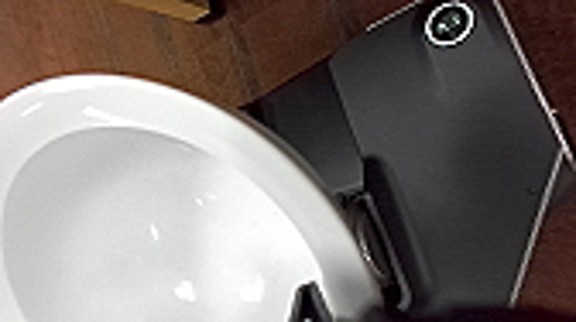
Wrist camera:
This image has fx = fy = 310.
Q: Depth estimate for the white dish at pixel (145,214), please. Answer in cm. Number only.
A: 16.4
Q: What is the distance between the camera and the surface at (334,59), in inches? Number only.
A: 19.1
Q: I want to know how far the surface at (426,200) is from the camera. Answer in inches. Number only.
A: 16.6
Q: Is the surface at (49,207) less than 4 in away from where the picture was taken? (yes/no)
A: No
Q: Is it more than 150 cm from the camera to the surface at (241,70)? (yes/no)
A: No
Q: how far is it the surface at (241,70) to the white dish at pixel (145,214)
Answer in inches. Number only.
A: 31.9
